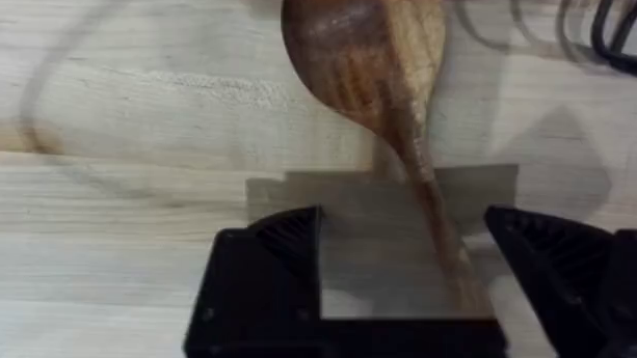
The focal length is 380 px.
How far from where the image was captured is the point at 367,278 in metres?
0.222

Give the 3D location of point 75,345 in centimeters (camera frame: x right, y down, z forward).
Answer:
(-14.9, 10.2, 23.1)

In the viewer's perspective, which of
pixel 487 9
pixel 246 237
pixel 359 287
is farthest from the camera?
pixel 359 287

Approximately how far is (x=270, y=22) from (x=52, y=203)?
0.481 feet

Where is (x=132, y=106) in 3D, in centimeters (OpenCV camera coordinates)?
(-8.9, -3.5, 18.2)

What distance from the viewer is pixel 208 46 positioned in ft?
0.572

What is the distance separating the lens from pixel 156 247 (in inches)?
8.24

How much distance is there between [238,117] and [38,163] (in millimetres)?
103

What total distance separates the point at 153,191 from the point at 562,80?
0.214 m

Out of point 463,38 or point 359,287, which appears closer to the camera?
point 463,38

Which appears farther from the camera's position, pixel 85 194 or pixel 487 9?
pixel 85 194

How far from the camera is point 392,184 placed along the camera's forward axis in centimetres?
20.2

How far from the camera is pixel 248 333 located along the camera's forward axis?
103 mm

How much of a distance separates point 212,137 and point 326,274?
101mm

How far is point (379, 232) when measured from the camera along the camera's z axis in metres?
0.212

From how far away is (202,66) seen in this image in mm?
177

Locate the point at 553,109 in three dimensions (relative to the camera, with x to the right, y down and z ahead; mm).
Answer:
(118, -35, 191)

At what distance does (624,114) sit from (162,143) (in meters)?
0.234

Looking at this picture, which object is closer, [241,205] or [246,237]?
[246,237]

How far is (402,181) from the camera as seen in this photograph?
202mm

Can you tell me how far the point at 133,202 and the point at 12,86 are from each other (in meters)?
0.075

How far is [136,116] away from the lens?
0.184 meters

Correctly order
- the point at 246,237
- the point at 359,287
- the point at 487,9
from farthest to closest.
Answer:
the point at 359,287 → the point at 487,9 → the point at 246,237
